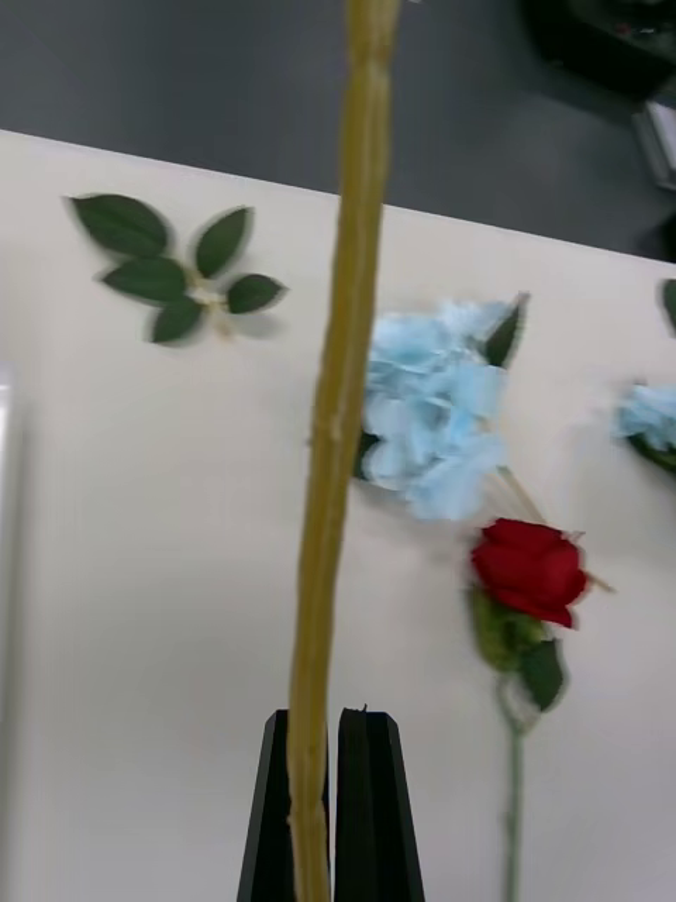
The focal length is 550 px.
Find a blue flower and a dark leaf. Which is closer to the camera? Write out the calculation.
Blue flower: at (654, 415), depth ≈ 50.6 cm
Dark leaf: at (247, 292), depth ≈ 38.5 cm
Compare the depths: 38.5 < 50.6
Closer to the camera: dark leaf
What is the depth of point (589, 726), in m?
0.41
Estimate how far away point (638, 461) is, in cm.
53.6
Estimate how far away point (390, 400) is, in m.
0.37
